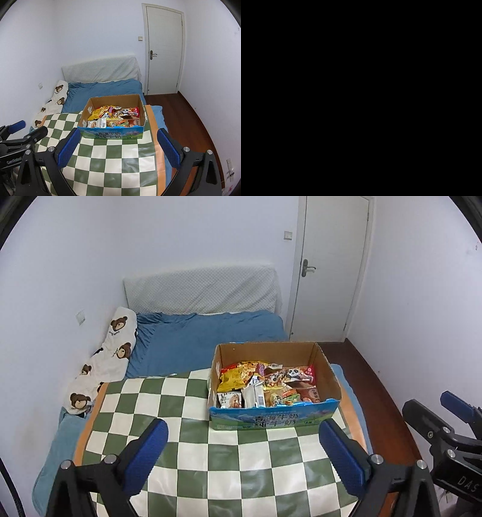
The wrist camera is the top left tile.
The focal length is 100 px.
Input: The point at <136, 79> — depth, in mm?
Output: approximately 1771 millimetres
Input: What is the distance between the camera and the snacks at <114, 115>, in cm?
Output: approximately 57.2 centimetres
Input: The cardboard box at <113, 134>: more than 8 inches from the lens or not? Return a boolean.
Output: true
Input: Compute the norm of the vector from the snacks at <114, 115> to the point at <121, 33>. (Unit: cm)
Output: approximately 145.4 centimetres
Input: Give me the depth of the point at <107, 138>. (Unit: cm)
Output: approximately 45.9 centimetres
